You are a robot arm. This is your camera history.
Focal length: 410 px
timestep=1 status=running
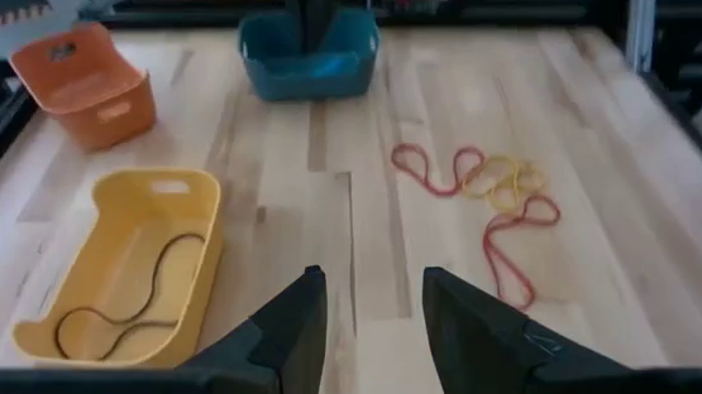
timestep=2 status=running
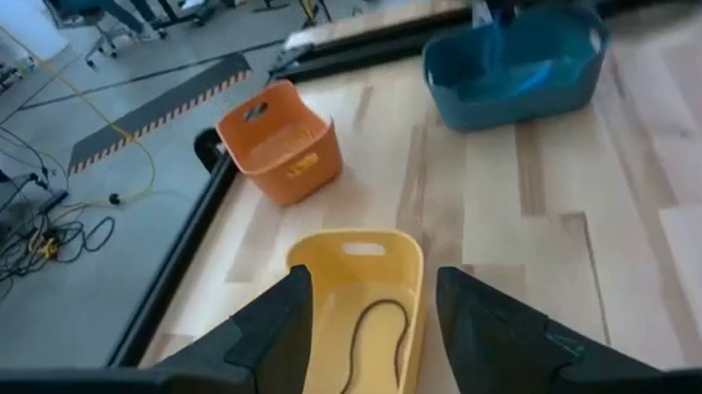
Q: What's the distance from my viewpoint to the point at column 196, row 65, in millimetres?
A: roughly 3354 millimetres
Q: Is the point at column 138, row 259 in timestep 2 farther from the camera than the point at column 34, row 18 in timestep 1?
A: no
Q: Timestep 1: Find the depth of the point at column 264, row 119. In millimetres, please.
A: roughly 457 millimetres
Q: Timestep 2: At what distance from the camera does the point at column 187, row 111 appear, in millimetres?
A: roughly 2803 millimetres
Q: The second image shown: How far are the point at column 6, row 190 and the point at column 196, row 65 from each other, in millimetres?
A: roughly 1632 millimetres
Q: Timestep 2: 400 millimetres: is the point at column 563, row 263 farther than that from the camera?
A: no
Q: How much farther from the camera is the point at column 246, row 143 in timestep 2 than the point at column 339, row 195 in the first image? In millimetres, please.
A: 107 millimetres
